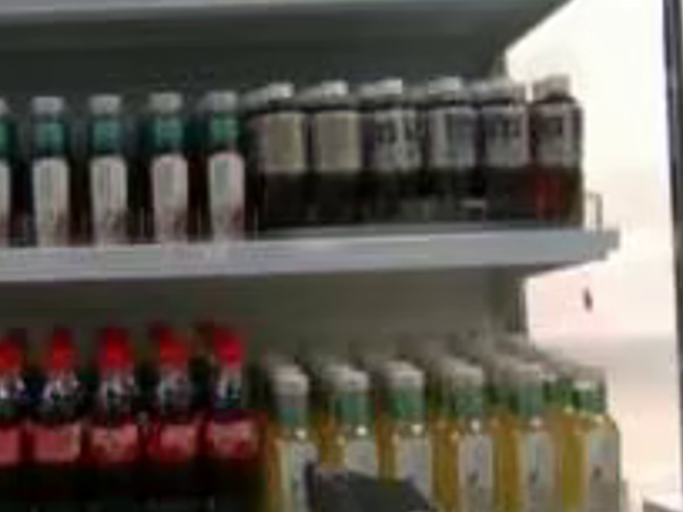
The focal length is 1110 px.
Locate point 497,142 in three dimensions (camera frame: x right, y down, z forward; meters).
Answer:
(0.182, -0.142, 1.474)

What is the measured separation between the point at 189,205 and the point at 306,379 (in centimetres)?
25.9

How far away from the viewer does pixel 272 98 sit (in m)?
1.420

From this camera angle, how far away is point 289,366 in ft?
4.734

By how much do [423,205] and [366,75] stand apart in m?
0.368

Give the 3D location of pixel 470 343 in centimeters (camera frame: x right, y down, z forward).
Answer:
(16.3, 11.8, 159.1)

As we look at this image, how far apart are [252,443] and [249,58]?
0.603m

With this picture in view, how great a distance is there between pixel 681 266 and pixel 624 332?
50.6 centimetres

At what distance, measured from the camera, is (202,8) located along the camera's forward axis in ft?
4.601

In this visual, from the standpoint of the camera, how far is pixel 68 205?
134.6 centimetres

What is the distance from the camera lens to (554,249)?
145.9 cm

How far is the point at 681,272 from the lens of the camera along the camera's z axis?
1388mm

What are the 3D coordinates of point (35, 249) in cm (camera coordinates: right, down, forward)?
(-36.7, -0.8, 129.9)

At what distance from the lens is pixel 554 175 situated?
1.492 m

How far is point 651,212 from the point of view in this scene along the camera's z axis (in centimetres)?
195.0

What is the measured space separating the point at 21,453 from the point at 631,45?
1235 millimetres

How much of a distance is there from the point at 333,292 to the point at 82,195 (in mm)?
489

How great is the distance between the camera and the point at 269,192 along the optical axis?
1.413 metres
